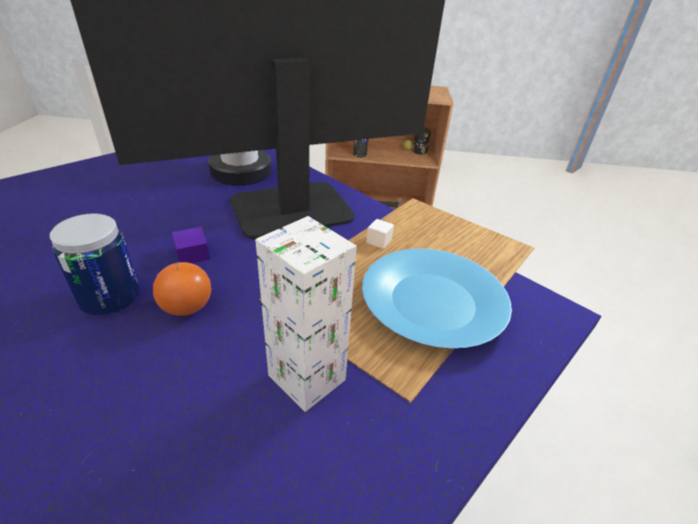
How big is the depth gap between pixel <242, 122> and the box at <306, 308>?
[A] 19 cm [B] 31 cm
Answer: B
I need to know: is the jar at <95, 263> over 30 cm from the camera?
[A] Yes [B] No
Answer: A
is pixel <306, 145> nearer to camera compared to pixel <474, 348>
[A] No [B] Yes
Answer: A
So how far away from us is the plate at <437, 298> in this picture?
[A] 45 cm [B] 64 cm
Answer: B
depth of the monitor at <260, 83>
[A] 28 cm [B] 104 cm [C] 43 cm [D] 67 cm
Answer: D
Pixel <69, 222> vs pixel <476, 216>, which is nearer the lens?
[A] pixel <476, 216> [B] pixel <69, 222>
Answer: B
